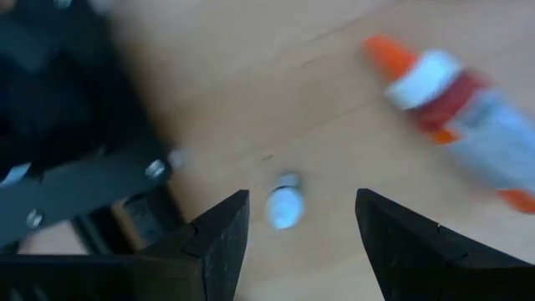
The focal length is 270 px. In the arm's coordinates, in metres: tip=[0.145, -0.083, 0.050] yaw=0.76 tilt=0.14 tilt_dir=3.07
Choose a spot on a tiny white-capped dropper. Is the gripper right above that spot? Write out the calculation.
Tiny white-capped dropper: pixel (284, 205)
Spot straight below the gripper: (296, 158)
Gap right in the picture ~ -0.007 m
Gap up in the picture ~ -0.019 m
Picture right, in the arm's axes = (cos(yaw), sin(yaw)) = (cos(0.76), sin(0.76)) = (0.725, 0.689)
Picture up, in the arm's axes = (-sin(yaw), cos(yaw)) = (-0.689, 0.725)
Move = gap right * picture right + gap up * picture up = -0.007 * (0.725, 0.689) + (-0.019) * (-0.689, 0.725) = (0.008, -0.019) m
Goal = tip + move = (0.145, -0.083) + (0.008, -0.019) = (0.153, -0.102) m
Distance to move = sqrt(0.008**2 + (-0.019)**2) = 0.021 m
Lined up (within 0.02 m)? 0.021 >= 0.02, so no
